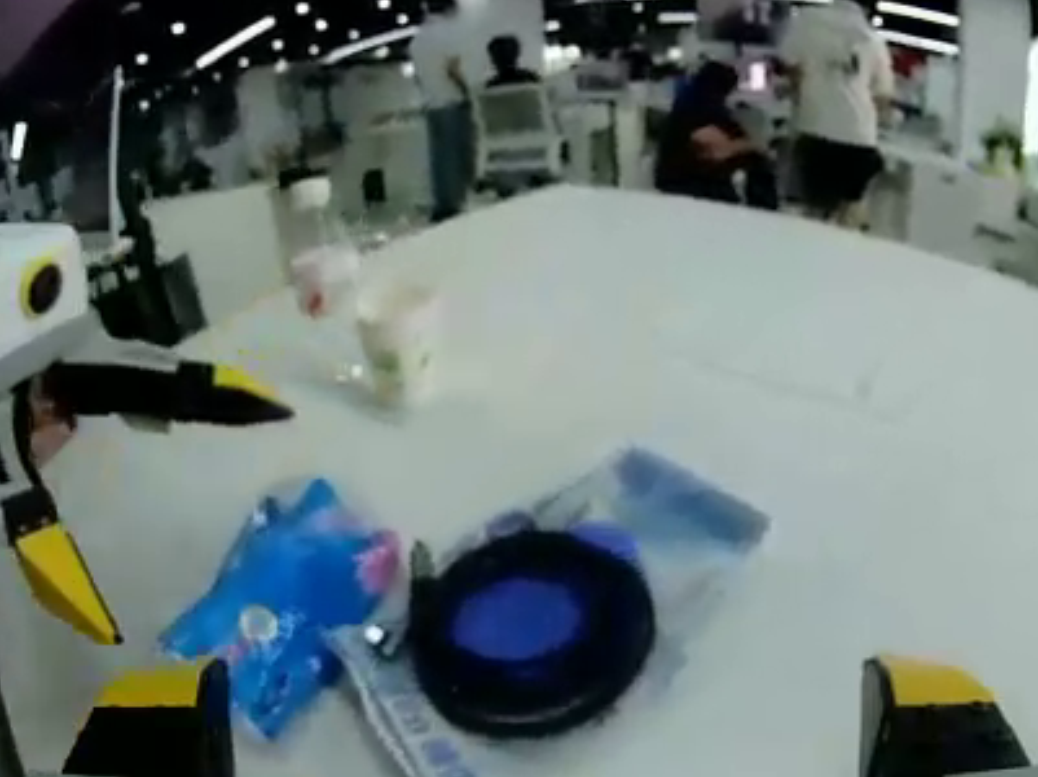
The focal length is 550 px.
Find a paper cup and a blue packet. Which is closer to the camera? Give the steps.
Paper cup: at (399, 319), depth ≈ 37.7 cm
Blue packet: at (306, 568), depth ≈ 26.4 cm
Compare the depths: 26.4 < 37.7
Answer: blue packet
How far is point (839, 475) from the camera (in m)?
0.323
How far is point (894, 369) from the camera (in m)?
0.425
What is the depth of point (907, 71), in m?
3.445
